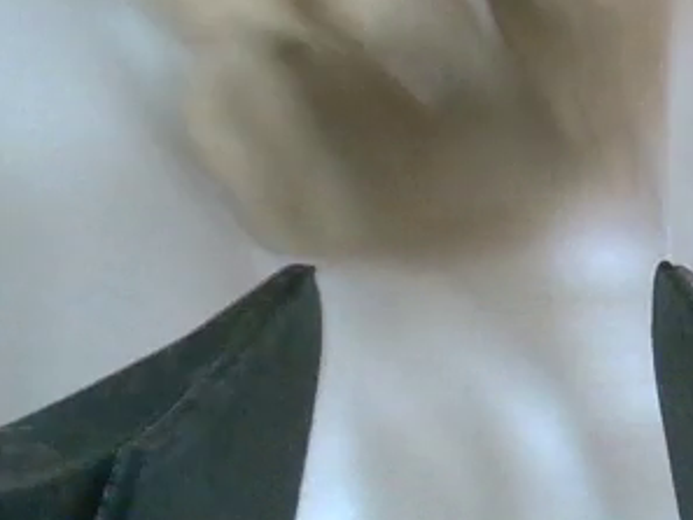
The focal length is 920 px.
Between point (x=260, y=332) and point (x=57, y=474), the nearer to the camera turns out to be point (x=57, y=474).
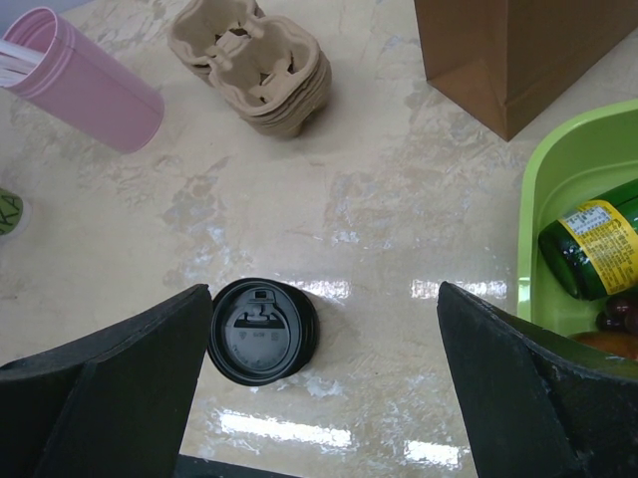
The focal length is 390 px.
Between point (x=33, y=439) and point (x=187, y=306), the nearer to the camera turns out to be point (x=33, y=439).
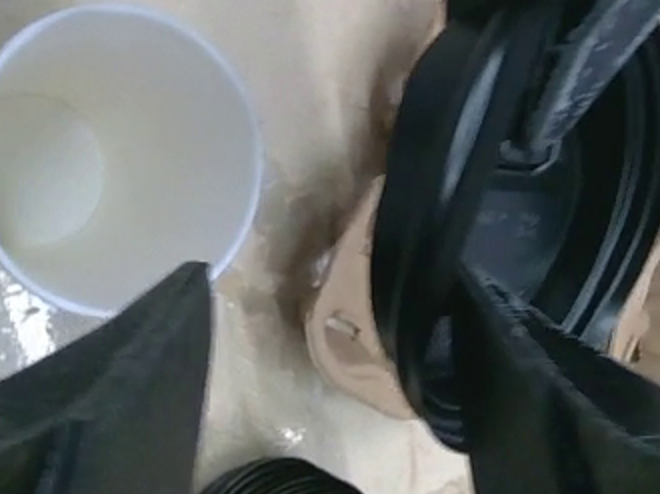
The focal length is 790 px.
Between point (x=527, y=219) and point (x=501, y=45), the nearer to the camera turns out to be point (x=501, y=45).
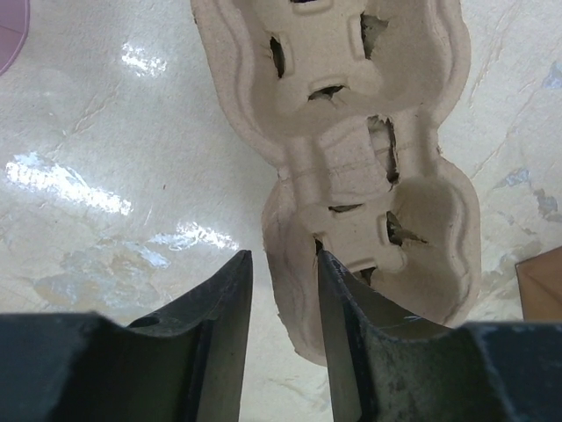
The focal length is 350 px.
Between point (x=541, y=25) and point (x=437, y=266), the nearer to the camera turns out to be point (x=437, y=266).
